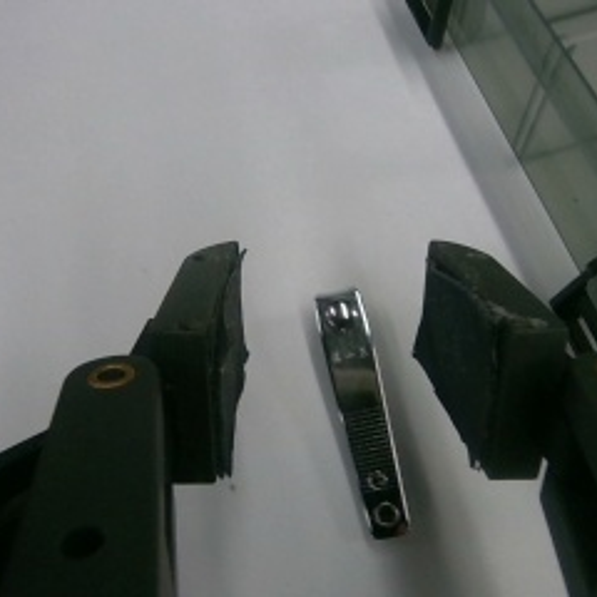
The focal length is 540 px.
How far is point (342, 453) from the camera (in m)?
0.130
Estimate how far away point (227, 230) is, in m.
0.158
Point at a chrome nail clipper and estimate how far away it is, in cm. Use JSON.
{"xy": [361, 416], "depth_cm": 12.4}
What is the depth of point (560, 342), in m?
0.074
